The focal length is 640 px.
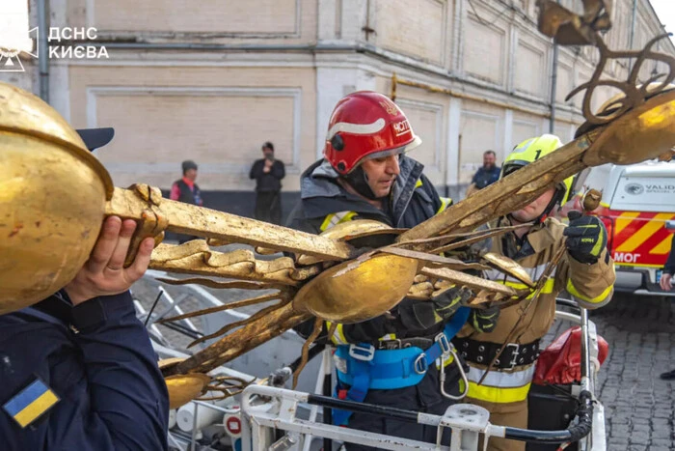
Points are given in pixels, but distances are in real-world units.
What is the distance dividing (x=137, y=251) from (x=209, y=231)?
5.2 inches

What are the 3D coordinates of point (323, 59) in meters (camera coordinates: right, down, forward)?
(-0.27, -3.20, 12.31)

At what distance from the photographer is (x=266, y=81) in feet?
41.1

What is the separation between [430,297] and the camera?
1860 millimetres

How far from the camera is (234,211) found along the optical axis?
1322cm

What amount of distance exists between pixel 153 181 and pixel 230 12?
3648 millimetres

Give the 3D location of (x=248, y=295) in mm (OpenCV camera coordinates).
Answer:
(-1089, 859, 7801)

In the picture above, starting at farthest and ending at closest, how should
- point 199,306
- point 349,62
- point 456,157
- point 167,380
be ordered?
point 456,157, point 349,62, point 199,306, point 167,380

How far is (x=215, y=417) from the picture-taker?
129 inches

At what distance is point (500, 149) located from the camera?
20.5 m

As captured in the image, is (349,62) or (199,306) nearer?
(199,306)

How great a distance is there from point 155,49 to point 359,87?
4028 millimetres

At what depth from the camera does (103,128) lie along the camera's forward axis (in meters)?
1.42

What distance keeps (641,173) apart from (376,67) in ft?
22.6

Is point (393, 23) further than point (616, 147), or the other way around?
point (393, 23)

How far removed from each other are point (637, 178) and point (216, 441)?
5.96m

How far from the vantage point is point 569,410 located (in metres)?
3.03

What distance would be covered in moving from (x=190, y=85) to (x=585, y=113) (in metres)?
11.9

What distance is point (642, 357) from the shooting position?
642 cm

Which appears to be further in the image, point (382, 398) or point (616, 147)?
point (382, 398)

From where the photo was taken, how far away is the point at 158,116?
41.7ft

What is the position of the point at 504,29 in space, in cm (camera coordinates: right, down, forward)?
(499, -584, 1906)

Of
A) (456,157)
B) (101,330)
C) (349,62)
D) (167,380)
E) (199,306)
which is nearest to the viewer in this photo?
(101,330)
